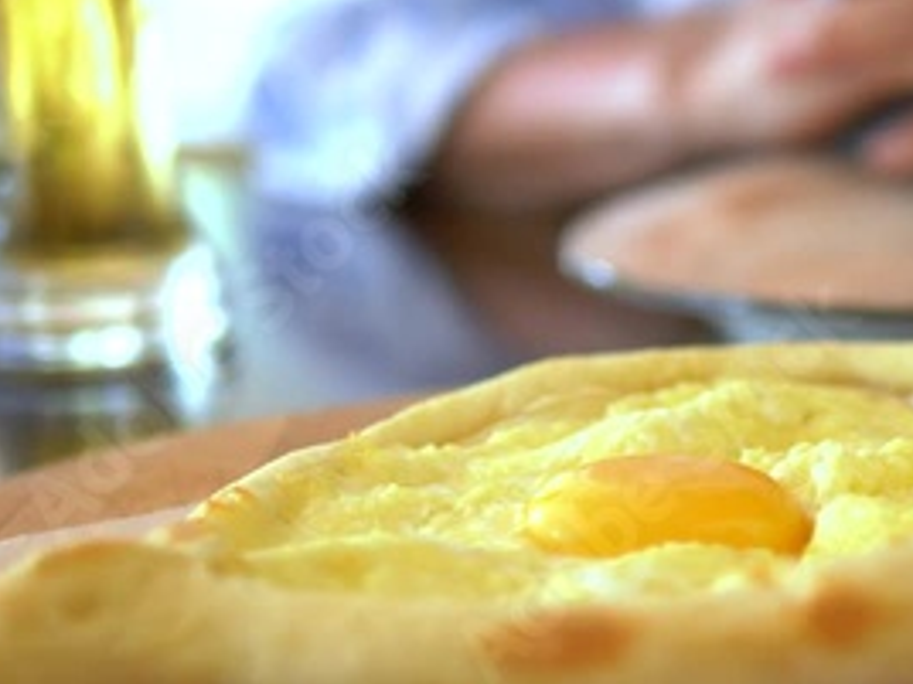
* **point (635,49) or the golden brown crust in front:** the golden brown crust
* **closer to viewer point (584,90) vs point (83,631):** point (83,631)
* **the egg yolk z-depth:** 53.7 cm
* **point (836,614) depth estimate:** 49.2 cm
